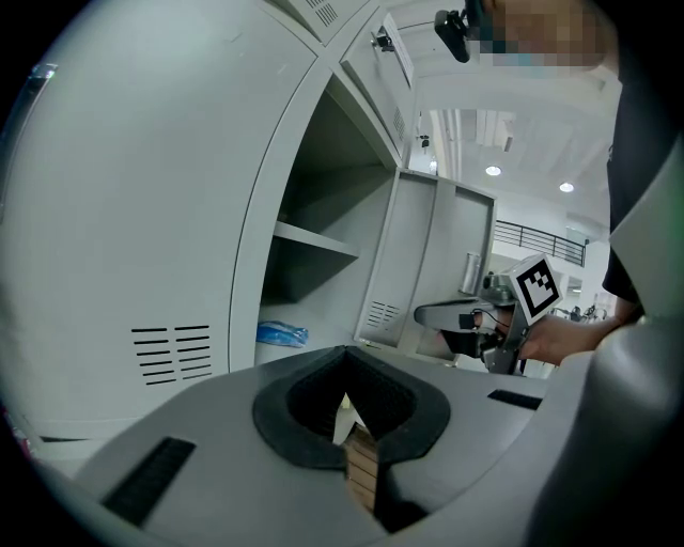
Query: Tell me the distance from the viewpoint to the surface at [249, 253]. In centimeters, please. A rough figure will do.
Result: approx. 13 cm
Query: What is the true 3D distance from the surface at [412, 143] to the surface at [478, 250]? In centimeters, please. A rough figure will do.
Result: approx. 34 cm
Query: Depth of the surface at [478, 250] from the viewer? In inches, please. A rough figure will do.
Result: approx. 12 in
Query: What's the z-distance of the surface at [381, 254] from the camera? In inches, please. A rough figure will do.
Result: approx. 14 in
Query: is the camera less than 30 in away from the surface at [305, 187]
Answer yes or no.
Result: yes
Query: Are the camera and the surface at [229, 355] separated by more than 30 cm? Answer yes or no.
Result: no
